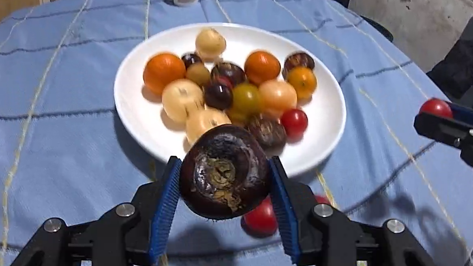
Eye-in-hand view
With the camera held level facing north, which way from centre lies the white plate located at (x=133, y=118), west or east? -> west
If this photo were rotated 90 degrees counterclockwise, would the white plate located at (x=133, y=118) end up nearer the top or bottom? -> bottom
